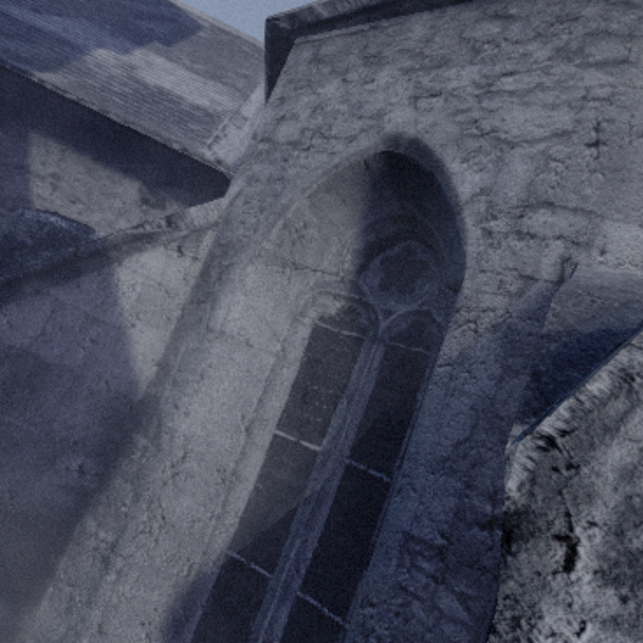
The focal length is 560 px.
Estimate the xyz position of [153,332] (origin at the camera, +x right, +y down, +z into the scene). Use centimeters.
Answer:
(-105, 5, 344)

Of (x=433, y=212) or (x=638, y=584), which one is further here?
(x=433, y=212)

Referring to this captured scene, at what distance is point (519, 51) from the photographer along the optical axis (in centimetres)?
286

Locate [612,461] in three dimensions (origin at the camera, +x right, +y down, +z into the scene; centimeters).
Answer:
(50, 23, 106)

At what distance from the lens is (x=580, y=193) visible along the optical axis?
7.90ft

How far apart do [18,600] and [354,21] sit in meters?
4.06

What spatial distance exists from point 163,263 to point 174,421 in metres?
0.98

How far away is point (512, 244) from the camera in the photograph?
247cm

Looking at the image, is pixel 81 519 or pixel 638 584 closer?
pixel 638 584

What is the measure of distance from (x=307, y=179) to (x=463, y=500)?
196cm

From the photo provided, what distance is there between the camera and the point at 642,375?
1.07 metres

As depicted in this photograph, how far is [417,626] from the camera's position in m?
2.11

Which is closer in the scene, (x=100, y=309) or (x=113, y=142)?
(x=100, y=309)

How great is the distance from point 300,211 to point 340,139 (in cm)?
50

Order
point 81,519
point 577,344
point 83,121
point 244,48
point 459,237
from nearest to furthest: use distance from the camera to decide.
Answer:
point 577,344 → point 459,237 → point 81,519 → point 83,121 → point 244,48

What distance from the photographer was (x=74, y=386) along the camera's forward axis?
3238mm

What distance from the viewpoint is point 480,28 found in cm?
307

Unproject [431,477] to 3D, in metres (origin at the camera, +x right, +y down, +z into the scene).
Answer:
(0.41, 0.57, 2.27)

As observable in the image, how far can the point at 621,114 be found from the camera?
8.14 feet

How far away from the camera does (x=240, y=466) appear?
321 centimetres

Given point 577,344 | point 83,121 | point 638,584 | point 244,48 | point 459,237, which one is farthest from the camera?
point 244,48

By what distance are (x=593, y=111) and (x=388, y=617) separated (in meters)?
2.25

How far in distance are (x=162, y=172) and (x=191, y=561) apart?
4846 mm
